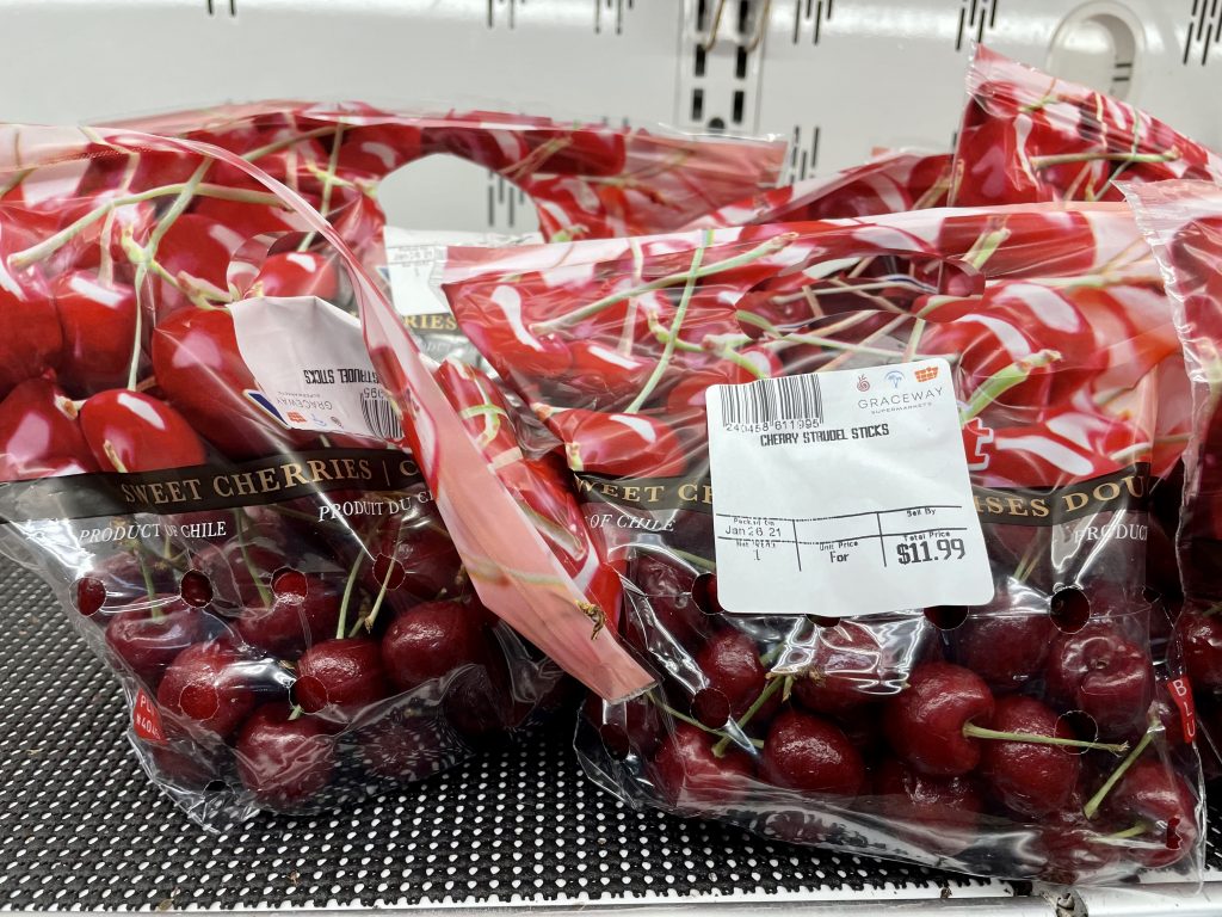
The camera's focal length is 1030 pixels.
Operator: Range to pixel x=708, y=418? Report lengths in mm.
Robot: The camera is 269 millimetres from pixel x=708, y=418.
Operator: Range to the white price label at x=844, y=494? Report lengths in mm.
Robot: The camera is 256 millimetres from the white price label at x=844, y=494.
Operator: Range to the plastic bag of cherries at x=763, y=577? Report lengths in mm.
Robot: The camera is 255 millimetres from the plastic bag of cherries at x=763, y=577.
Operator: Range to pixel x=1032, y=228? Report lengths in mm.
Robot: The camera is 279 millimetres from pixel x=1032, y=228.
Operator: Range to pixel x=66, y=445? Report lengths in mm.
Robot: The camera is 266 millimetres from pixel x=66, y=445.
